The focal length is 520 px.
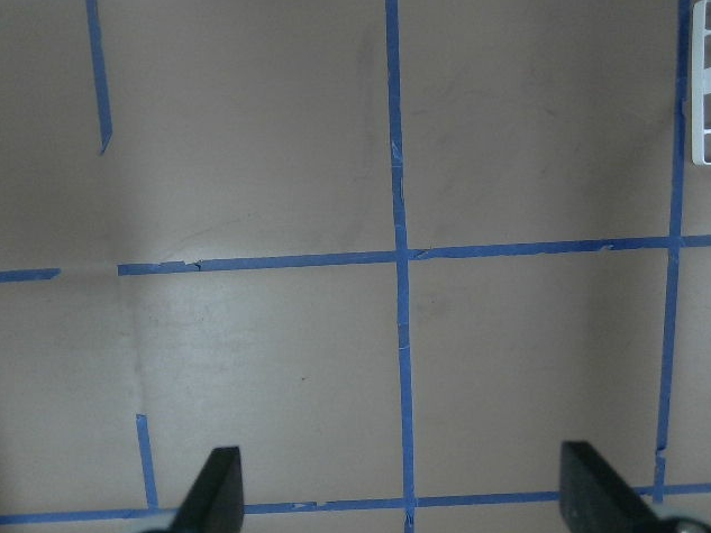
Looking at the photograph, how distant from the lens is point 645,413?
0.48 m

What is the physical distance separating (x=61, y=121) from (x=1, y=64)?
65 millimetres

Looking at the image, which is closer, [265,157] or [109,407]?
[265,157]

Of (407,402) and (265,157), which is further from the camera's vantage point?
(407,402)

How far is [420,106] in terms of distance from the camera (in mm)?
431

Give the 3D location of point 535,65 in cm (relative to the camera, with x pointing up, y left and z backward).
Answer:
(16.6, -14.8, -42.4)

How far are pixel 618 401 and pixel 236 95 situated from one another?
1.428 feet

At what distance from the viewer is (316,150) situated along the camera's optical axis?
43.9 centimetres

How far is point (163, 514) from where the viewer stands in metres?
0.50

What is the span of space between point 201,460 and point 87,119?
1.056 feet

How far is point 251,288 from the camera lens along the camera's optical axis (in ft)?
1.51

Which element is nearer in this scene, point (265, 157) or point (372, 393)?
point (265, 157)

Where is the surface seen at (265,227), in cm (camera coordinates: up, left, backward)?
(3.4, 7.8, -45.1)

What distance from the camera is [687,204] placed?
1.452ft

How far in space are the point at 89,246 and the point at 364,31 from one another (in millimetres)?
298

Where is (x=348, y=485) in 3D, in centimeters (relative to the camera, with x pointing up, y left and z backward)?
(-20.8, 0.6, -49.5)

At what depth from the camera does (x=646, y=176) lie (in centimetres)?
43.9

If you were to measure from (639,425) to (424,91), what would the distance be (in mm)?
364

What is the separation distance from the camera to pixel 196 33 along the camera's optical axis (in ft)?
1.39

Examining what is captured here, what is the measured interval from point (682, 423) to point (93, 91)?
0.60 m

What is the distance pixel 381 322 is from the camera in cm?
46.5
